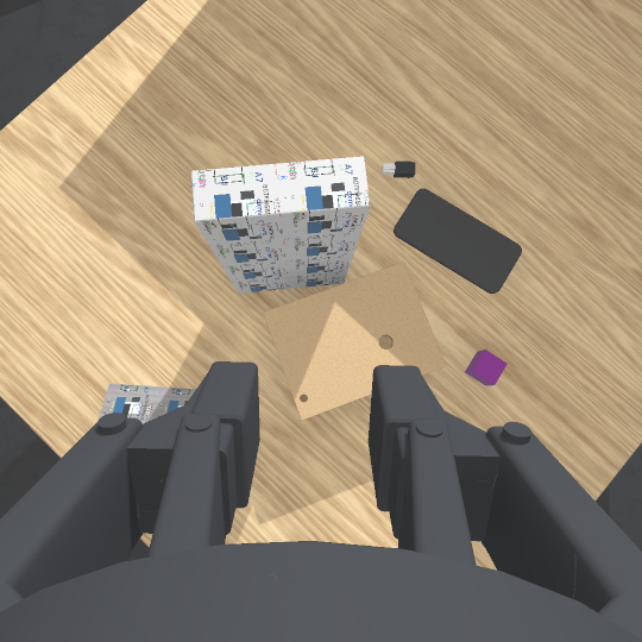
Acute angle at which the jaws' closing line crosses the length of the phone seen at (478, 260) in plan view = 31°
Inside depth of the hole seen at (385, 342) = 0.7 cm
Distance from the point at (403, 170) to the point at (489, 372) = 27.2 cm
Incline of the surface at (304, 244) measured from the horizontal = 90°
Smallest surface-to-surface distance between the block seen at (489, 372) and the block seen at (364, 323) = 4.4 cm
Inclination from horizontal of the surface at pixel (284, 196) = 0°
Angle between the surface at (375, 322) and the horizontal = 0°
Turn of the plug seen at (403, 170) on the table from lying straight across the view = 2°
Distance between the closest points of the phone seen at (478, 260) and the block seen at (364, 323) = 4.9 cm
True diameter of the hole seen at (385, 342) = 1.6 cm
